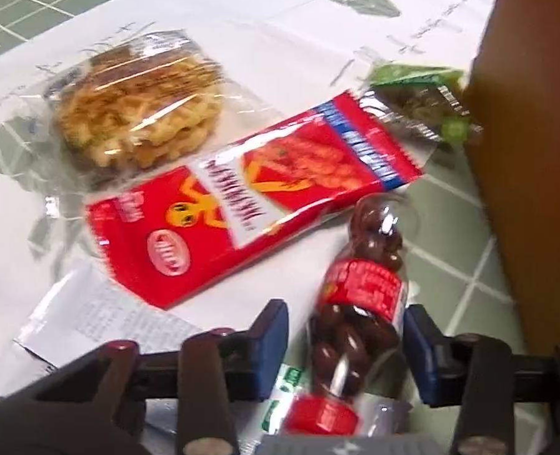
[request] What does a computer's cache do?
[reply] It keeps frequently used data close at hand so it can be accessed faster.
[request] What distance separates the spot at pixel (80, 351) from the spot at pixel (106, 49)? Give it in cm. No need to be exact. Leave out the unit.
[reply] 22
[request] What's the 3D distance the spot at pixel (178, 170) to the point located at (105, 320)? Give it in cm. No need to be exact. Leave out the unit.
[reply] 7
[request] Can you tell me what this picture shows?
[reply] A dark gripper is positioned over a small clear bottle of round brown pieces, with a red snack packet, a wrapped golden-brown snack and other packages lying nearby.
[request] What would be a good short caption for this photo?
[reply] Packaged snacks within a gripper's reach
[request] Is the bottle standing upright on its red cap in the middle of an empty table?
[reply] No, it's lying among other packages.
